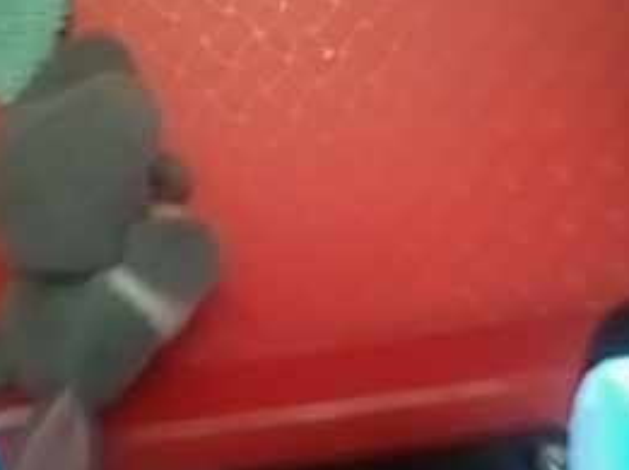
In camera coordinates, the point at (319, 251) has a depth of 17cm.
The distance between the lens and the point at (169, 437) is 15cm.
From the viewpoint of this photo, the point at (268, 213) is 17cm away.
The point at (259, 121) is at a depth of 17cm.
